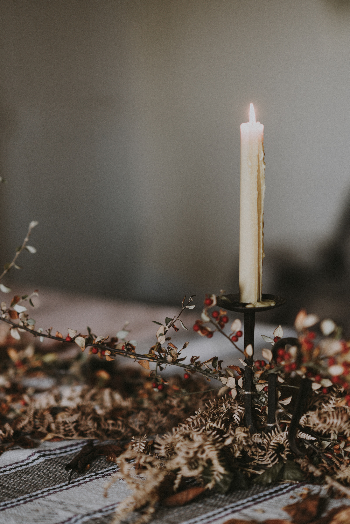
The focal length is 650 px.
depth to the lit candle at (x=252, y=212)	60cm
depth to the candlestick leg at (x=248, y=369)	62cm
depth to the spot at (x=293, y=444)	61cm
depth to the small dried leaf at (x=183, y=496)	60cm
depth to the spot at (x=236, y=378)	65cm
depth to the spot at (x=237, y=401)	66cm
